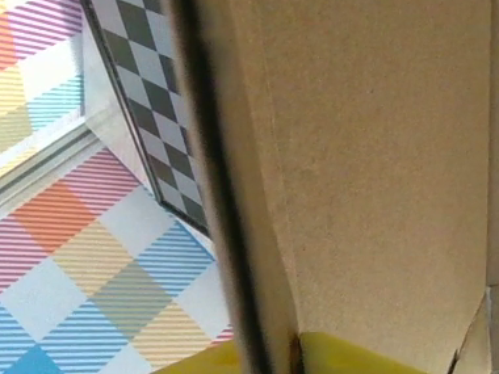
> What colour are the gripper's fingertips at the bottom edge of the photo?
They are yellow.
> Tell me which way, left or right, the TCP should go for the cardboard near (x=391, y=83).
Right
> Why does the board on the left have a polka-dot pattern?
It doesn't; its pattern is checkered.
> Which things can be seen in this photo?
Cardboard, a checkered board, patterned cloth, yellow gripper fingers
> How far is the cardboard near (x=391, y=83) in front of your fingers, counting only the direction they point, in inches?
2.6 inches
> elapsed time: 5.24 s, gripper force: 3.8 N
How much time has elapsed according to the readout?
The elapsed time is 5.24 s.
